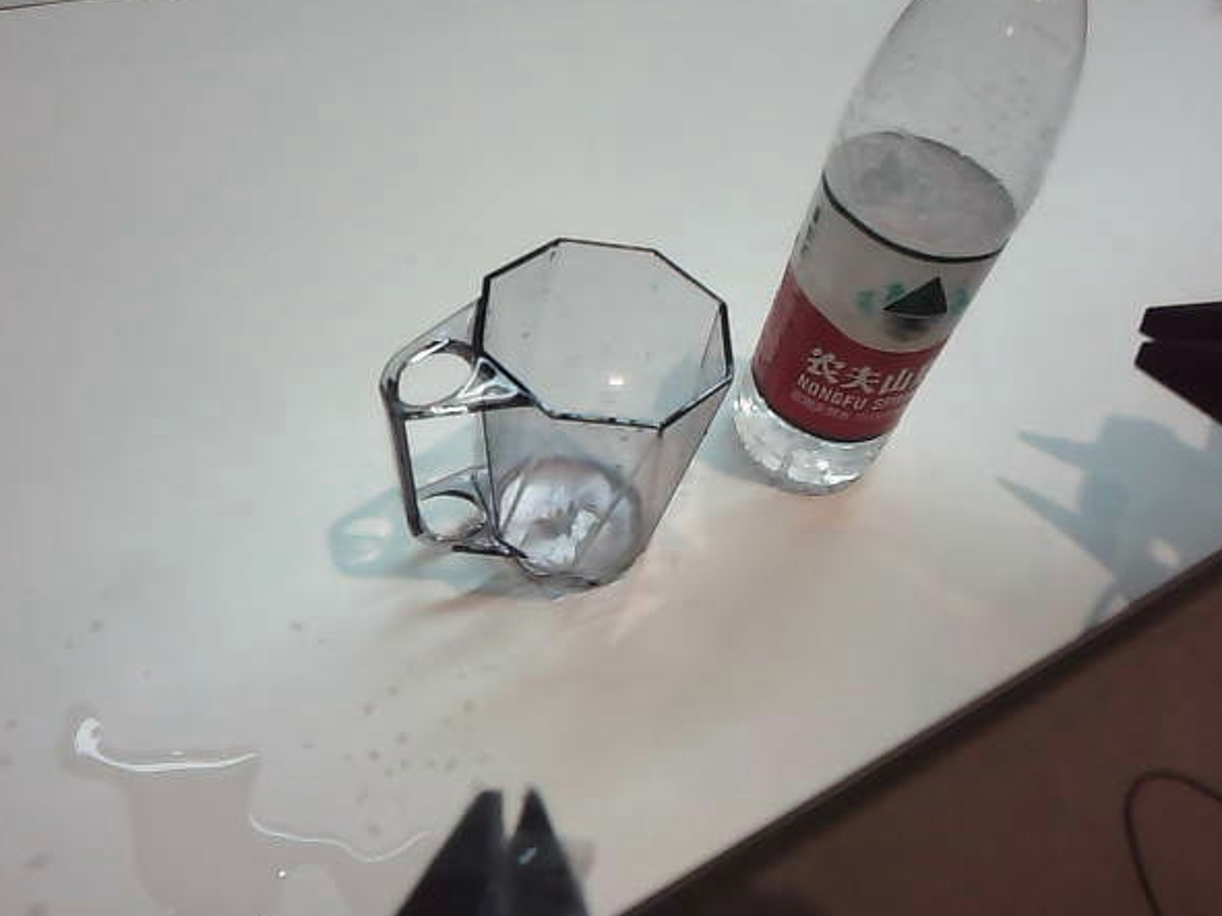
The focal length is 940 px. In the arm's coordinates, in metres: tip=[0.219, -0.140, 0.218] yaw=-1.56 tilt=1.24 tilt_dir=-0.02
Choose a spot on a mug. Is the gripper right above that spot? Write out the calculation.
Mug: pixel (594, 346)
Going straight down, the gripper lands: below the picture
Gap right in the picture ≈ 0.017 m
Gap up in the picture ≈ 0.208 m
Picture right, in the arm's axes = (cos(yaw), sin(yaw)) = (cos(-1.56), sin(-1.56)) = (0.011, -1.000)
Picture up, in the arm's axes = (-sin(yaw), cos(yaw)) = (1.000, 0.011)
Move = gap right × picture right + gap up × picture up = 0.017 × (0.011, -1.000) + 0.208 × (1.000, 0.011) = (0.208, -0.015) m
Goal = tip + move = (0.219, -0.140) + (0.208, -0.015) = (0.427, -0.155) m
Distance to move = √(0.208² + (-0.015)²) = 0.209 m
Lined up (within 0.02 m)? 0.209 ≥ 0.02, so no
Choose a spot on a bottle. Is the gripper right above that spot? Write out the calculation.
Bottle: pixel (958, 110)
Going straight down, the gripper lands: below the picture
Gap right in the picture ≈ 0.106 m
Gap up in the picture ≈ 0.210 m
Picture right, in the arm's axes = (cos(yaw), sin(yaw)) = (cos(-1.56), sin(-1.56)) = (0.011, -1.000)
Picture up, in the arm's axes = (-sin(yaw), cos(yaw)) = (1.000, 0.011)
Move = gap right × picture right + gap up × picture up = 0.106 × (0.011, -1.000) + 0.210 × (1.000, 0.011) = (0.211, -0.104) m
Goal = tip + move = (0.219, -0.140) + (0.211, -0.104) = (0.430, -0.244) m
Distance to move = √(0.211² + (-0.104)²) = 0.235 m
Lined up (within 0.02 m)? 0.235 ≥ 0.02, so no
